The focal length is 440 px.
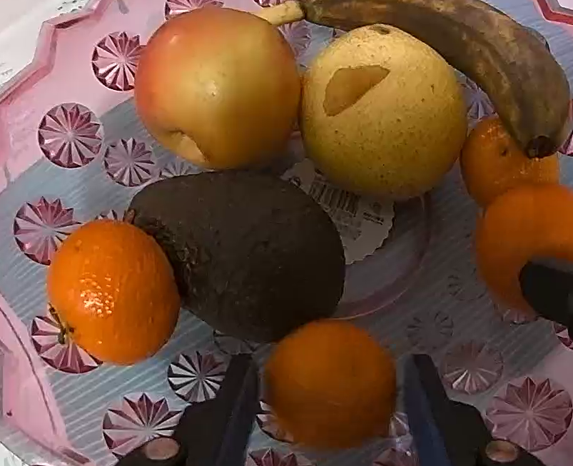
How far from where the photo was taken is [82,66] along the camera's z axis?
6.61 inches

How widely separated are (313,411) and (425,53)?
0.126 meters

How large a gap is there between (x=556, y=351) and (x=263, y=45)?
145 mm

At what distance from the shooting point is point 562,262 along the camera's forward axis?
0.100 meters

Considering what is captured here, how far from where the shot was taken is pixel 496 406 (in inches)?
4.80

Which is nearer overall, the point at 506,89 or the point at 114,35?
the point at 506,89

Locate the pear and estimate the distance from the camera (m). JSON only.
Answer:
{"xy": [382, 116], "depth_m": 0.143}

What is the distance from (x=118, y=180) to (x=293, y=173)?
75 mm

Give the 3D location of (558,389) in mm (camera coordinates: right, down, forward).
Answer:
(86, 50, 114)

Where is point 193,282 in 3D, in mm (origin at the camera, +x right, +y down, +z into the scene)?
(-28, 15, 130)

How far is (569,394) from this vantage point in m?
0.110

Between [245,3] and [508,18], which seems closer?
[508,18]

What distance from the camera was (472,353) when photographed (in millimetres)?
143

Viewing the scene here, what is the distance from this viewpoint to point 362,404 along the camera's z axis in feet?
0.299

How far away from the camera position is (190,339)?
0.506 feet

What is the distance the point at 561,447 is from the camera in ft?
0.321

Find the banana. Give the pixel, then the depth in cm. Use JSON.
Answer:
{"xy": [460, 48], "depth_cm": 14.8}

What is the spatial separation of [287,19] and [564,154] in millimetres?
131

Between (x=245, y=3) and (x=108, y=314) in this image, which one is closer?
(x=108, y=314)

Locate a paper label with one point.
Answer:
(350, 202)
